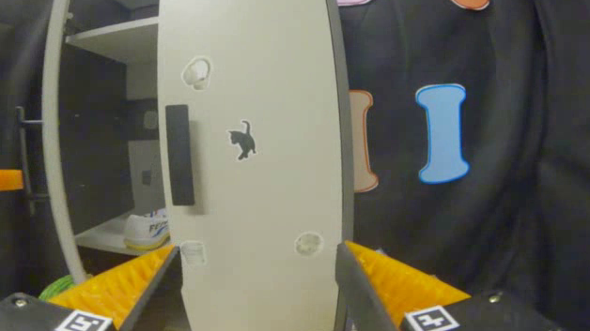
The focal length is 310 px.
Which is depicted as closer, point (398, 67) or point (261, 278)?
point (261, 278)

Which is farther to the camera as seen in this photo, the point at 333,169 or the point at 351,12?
the point at 351,12

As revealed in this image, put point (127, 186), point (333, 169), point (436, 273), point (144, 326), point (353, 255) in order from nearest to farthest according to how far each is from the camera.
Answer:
point (144, 326)
point (353, 255)
point (333, 169)
point (127, 186)
point (436, 273)

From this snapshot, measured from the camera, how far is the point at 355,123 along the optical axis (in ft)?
2.67

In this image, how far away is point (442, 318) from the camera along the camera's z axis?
3.01 inches

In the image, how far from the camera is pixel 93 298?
0.281ft

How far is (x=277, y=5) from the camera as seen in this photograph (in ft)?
1.27

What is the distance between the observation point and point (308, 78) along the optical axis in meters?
0.40

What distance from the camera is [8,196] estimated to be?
2.048ft

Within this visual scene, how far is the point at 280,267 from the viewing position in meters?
0.43

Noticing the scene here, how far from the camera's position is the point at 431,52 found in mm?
750

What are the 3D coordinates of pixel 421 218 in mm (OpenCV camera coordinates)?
(384, 193, 849)

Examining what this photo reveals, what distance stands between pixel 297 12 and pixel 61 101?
18.46 inches

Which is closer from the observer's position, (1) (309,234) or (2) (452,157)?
(1) (309,234)

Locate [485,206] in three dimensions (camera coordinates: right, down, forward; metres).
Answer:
(0.606, 0.170, 0.818)

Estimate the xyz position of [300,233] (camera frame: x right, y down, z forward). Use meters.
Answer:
(0.009, 0.112, 0.428)

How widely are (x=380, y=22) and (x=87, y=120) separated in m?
0.82

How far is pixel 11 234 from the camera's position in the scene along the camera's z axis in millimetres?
631

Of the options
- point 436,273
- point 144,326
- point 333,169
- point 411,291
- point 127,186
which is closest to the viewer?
point 144,326

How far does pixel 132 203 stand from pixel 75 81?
41.3 centimetres

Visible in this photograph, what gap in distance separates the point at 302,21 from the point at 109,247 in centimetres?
56.2

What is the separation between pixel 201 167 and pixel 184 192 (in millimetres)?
52

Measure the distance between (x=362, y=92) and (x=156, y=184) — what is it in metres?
0.63
